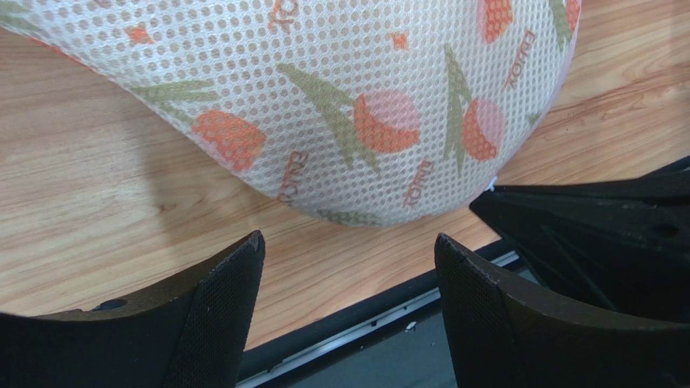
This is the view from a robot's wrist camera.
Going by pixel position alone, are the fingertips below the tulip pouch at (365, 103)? Yes.
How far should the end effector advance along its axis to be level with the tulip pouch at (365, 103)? 22 mm or so.
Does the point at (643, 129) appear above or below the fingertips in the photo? In the photo, the point at (643, 129) is above the fingertips.
